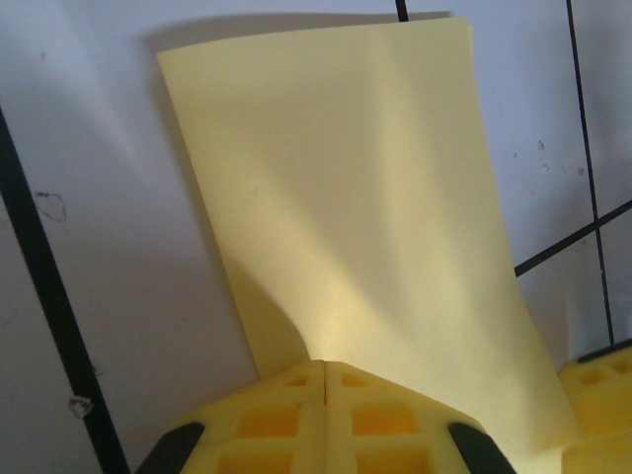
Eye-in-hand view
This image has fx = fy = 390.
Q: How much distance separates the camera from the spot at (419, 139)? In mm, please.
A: 113 mm
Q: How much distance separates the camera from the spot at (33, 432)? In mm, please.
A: 65 mm
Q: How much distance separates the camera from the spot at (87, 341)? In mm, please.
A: 69 mm
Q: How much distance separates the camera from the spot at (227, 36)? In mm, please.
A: 83 mm
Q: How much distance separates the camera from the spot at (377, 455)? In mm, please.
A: 59 mm
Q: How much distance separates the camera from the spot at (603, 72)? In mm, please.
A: 176 mm
